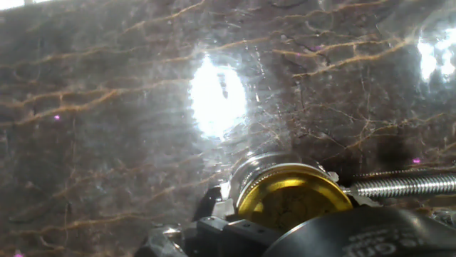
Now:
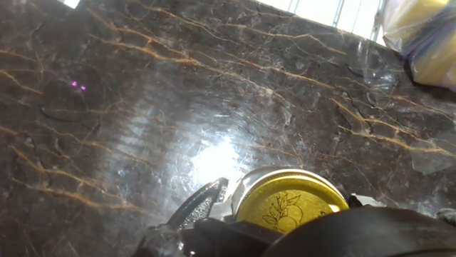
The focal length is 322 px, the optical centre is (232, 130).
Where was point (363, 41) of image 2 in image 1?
out of view
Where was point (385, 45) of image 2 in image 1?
out of view
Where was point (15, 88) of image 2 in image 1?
out of view
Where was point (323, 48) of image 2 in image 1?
out of view
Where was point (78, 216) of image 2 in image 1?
out of view
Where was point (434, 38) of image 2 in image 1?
out of view
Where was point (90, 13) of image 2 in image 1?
out of view
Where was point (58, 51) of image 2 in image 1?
out of view
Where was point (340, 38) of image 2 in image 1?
out of view
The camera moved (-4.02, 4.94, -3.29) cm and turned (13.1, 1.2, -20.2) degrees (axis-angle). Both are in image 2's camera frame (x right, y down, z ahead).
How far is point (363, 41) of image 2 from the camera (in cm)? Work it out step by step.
In image 1: out of view, so can't triangulate
Depth by eye ≈ 33.8 cm
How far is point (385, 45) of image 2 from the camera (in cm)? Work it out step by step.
In image 1: out of view, so can't triangulate
Depth by eye ≈ 34.1 cm
